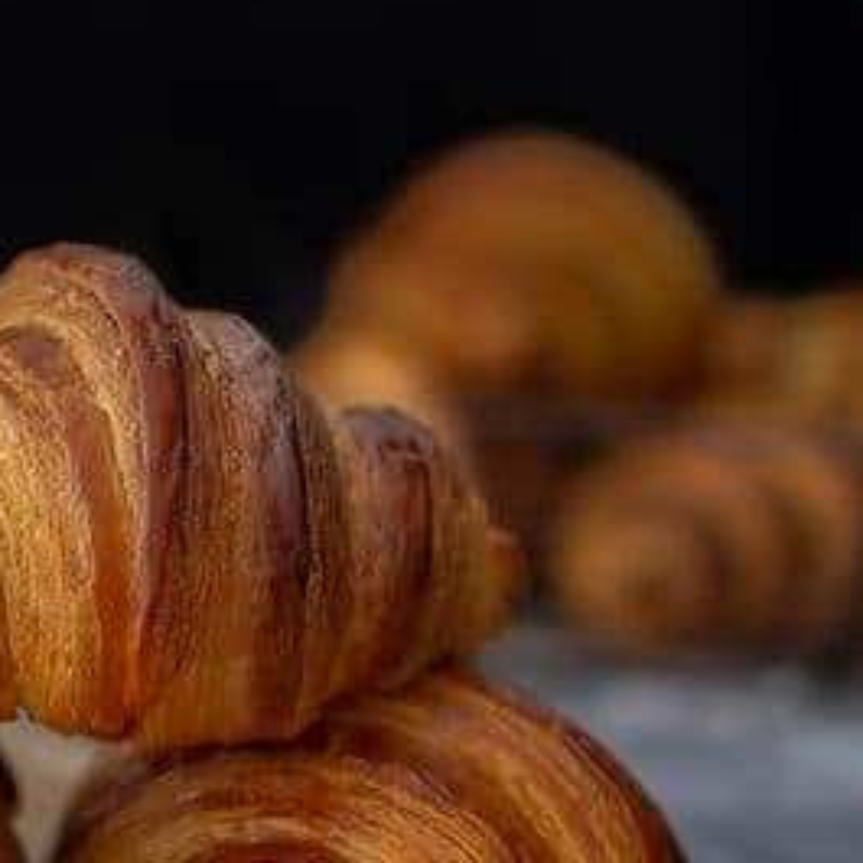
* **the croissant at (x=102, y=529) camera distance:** 0.794 m.
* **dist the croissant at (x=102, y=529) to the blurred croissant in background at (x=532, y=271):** 0.531 m.
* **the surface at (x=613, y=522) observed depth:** 1.255 m.
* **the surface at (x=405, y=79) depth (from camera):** 1.628 m.
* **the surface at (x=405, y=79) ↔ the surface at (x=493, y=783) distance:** 0.825 m.
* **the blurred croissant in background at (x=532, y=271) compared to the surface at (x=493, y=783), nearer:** The surface at (x=493, y=783).
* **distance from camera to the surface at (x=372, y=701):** 0.837 m.
